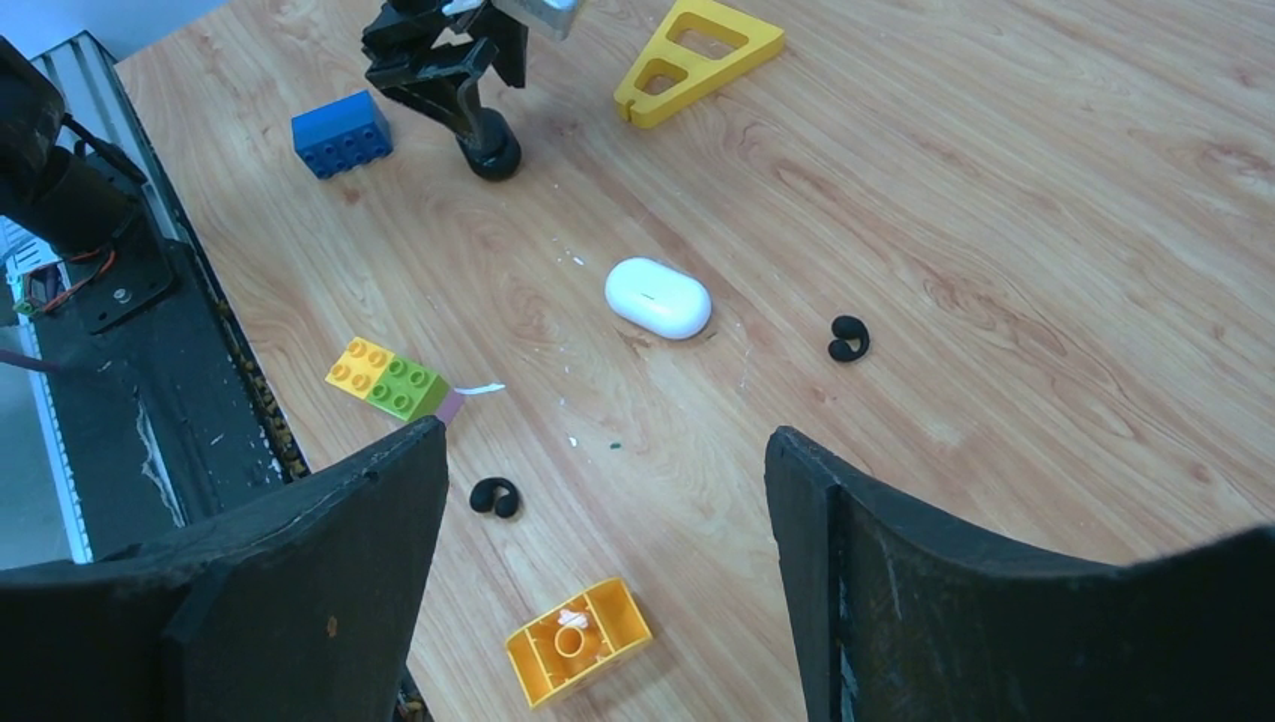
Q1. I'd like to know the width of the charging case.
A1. about 4 cm

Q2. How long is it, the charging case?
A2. about 7 cm

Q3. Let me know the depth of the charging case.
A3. about 38 cm

